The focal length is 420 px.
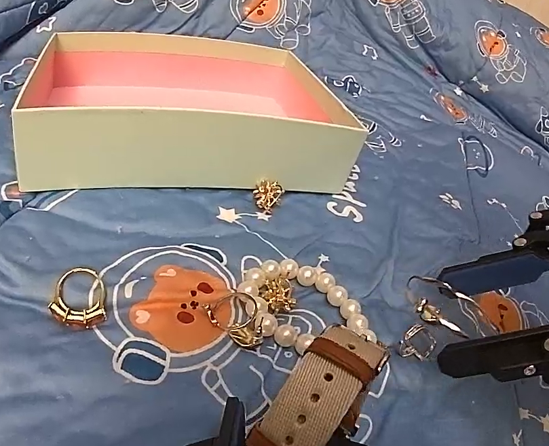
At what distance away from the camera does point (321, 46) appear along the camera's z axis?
1.568ft

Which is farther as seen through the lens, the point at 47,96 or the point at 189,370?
the point at 47,96

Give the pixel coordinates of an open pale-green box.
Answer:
(179, 159)

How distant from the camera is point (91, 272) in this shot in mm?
165

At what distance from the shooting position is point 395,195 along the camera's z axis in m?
0.298

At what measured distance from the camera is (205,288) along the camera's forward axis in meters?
0.179

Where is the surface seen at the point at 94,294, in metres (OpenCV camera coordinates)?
(-0.073, 0.027, 0.157)

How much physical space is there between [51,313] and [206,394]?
0.228ft

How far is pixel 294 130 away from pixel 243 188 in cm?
4.6

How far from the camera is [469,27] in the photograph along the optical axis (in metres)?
0.533

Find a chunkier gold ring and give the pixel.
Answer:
(79, 305)

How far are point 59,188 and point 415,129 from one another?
0.350 m

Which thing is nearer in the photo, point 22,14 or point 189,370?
point 189,370

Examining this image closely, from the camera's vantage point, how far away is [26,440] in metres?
0.101

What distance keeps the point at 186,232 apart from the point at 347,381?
131mm

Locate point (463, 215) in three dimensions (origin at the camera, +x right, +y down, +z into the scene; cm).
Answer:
(15.3, -1.1, 31.7)

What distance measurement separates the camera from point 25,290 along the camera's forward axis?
5.81 inches

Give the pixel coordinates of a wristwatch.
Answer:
(308,406)

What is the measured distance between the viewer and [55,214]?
7.43 inches

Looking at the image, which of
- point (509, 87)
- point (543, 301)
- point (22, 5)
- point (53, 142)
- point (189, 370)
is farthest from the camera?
point (509, 87)
